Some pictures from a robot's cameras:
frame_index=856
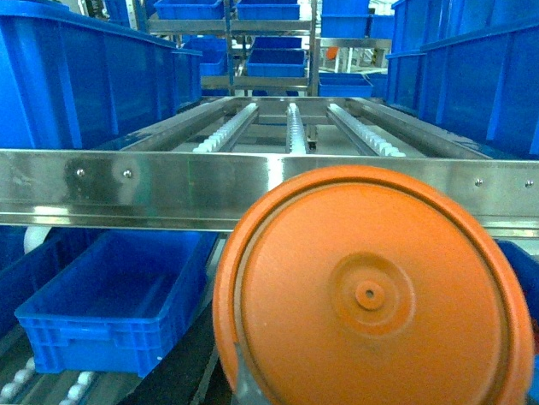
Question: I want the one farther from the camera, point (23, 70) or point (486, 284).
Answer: point (23, 70)

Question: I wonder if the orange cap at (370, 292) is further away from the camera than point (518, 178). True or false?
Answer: false

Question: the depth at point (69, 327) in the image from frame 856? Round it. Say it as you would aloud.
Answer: sixty-nine centimetres

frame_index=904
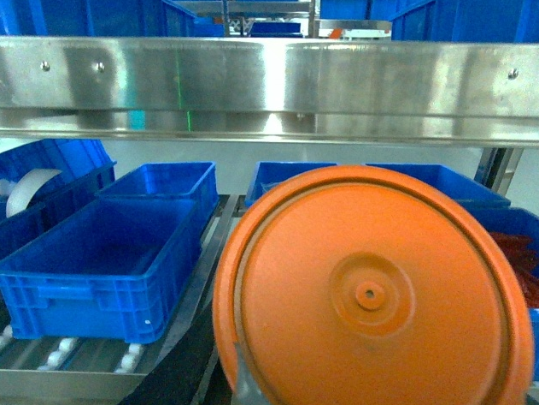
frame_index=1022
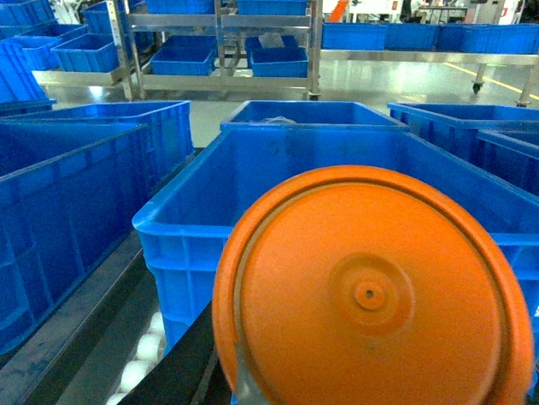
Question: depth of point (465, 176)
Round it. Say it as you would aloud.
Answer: thirty-eight centimetres

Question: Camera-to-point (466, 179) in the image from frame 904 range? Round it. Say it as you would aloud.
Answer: one hundred sixteen centimetres

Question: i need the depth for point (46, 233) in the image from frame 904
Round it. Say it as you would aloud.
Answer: eighty centimetres

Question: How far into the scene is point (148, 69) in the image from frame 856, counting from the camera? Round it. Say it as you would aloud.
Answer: sixty-six centimetres

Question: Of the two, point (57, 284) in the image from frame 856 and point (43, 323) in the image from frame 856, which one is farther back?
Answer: point (57, 284) in the image from frame 856

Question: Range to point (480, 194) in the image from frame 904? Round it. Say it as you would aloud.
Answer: one hundred nine centimetres

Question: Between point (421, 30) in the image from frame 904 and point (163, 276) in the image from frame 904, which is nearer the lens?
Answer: point (163, 276) in the image from frame 904

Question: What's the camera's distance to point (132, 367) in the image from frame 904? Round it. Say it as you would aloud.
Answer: sixty-five centimetres

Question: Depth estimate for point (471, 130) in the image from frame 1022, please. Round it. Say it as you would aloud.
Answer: sixty-four centimetres

